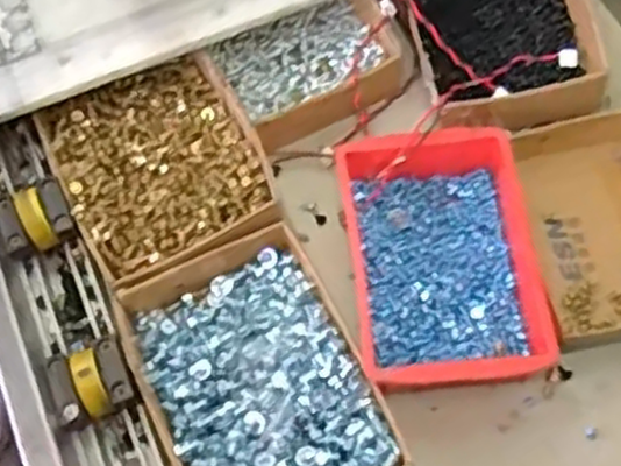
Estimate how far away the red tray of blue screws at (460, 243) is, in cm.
65.5
